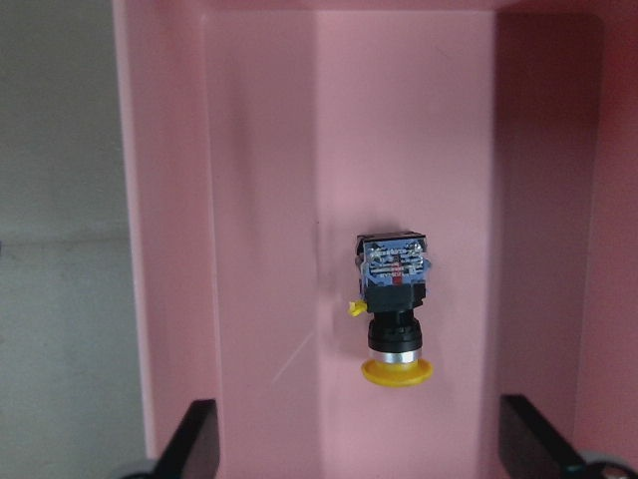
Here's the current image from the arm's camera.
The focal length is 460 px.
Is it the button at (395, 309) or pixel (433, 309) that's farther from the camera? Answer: pixel (433, 309)
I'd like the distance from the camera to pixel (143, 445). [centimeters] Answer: about 27 cm
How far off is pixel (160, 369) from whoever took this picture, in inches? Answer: about 7 in
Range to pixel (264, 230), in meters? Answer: about 0.25 m
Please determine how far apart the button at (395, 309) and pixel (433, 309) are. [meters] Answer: about 0.04 m
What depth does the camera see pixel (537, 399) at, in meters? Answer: about 0.28 m
